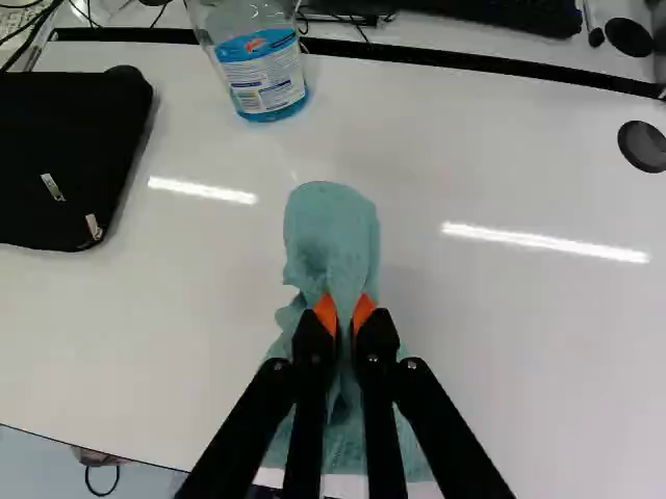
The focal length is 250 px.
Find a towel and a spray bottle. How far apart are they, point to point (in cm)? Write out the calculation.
Towel: at (332, 234), depth ≈ 14.6 cm
Spray bottle: at (260, 61), depth ≈ 28.3 cm
Offset in the image plane ≈ 23.0 cm
Depth offset = 28.3 - 14.6 = 13.7 cm
Distance = √(offset in the image plane² + depth offset²) = √(23.0² + 13.7²) = 26.8 cm
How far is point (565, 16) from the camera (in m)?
0.37
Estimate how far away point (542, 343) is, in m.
0.30
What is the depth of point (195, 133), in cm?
36.8
